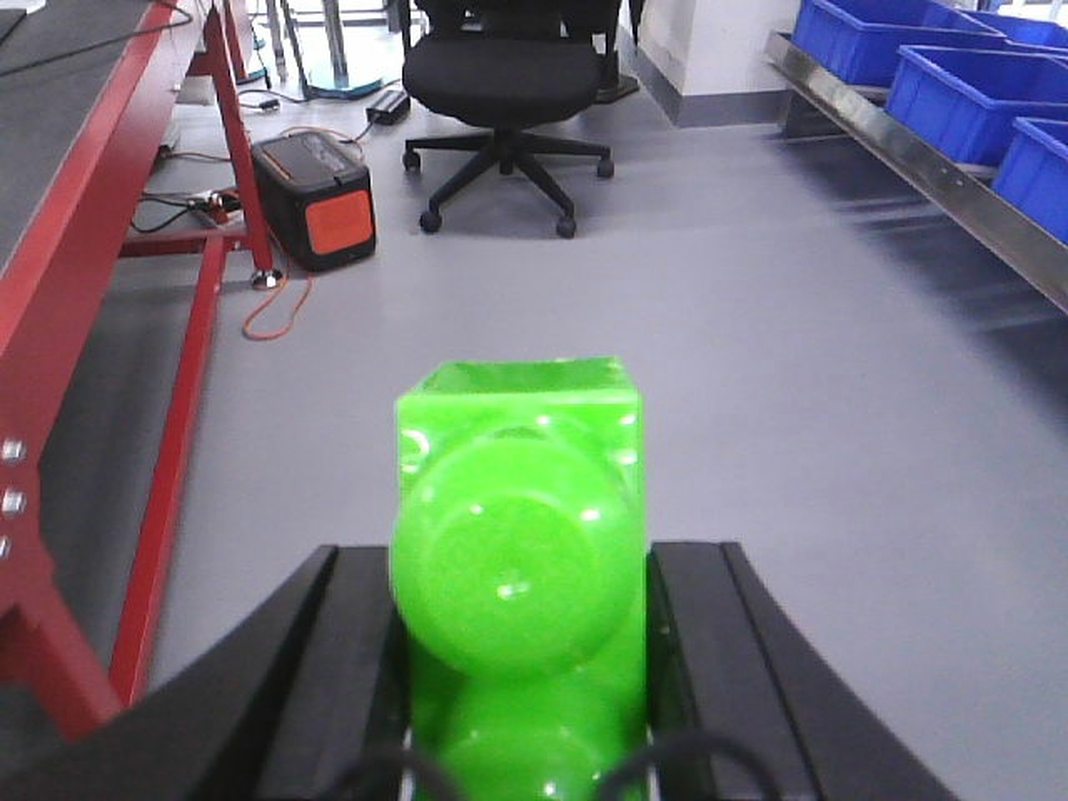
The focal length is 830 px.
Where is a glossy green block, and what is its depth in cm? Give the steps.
Location: (518, 554)
Endpoints: (392, 579), (643, 579)
Span in the image = 643 - 392 = 251 px
Real span ≈ 2.9 cm
Distance from the camera = focal length × real span / span in the image = 830 × 2.9 / 251 = 9.6 cm
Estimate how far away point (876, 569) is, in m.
1.435
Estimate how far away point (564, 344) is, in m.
1.902
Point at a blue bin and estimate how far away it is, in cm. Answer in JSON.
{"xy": [855, 37], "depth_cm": 214.2}
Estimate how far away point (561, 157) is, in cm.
264.7
